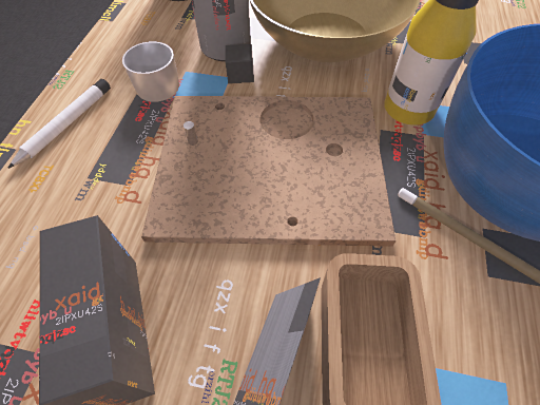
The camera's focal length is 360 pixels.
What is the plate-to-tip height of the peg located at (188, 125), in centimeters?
1.9
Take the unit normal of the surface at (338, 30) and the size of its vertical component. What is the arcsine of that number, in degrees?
90
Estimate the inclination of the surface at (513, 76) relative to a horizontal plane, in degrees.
78
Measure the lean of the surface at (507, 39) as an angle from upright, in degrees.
0
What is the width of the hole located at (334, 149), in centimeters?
1.4
